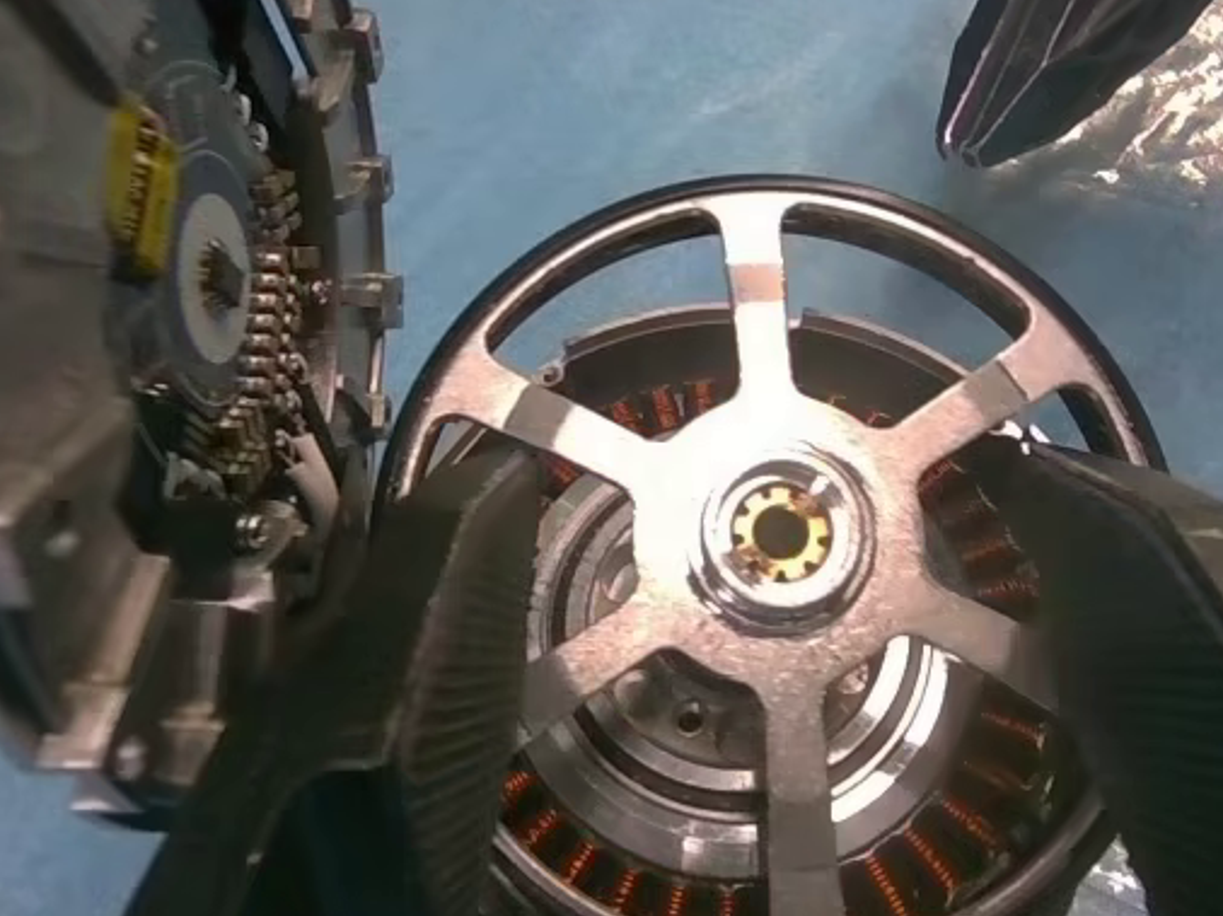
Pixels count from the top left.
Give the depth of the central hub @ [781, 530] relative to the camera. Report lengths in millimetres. The camera is 96 millimetres from the central hub @ [781, 530].
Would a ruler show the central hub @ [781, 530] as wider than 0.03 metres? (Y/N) N.
